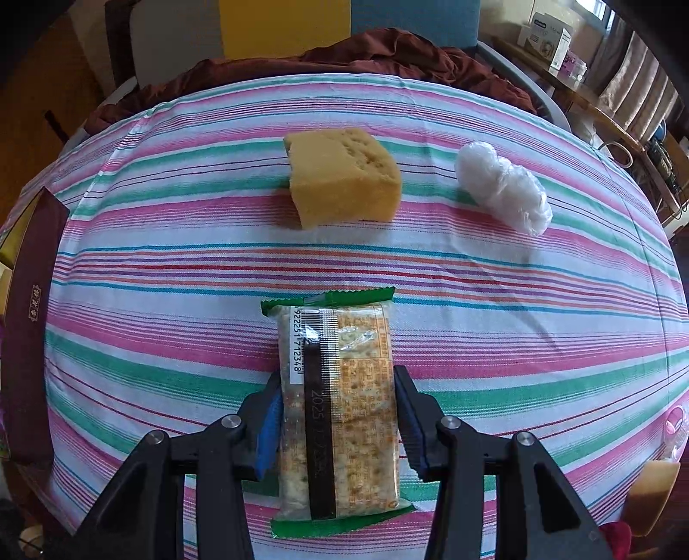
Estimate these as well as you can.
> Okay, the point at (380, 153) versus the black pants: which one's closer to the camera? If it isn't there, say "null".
null
